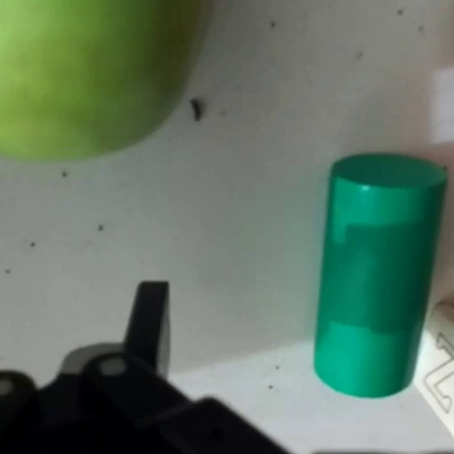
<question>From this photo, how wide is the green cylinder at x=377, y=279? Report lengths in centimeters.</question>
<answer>~2.8 cm</answer>
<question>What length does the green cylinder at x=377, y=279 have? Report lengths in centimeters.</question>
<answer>~6.6 cm</answer>
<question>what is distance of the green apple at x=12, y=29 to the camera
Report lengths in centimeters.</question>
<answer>~10.0 cm</answer>
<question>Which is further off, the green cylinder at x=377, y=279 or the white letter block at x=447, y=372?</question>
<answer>the white letter block</answer>
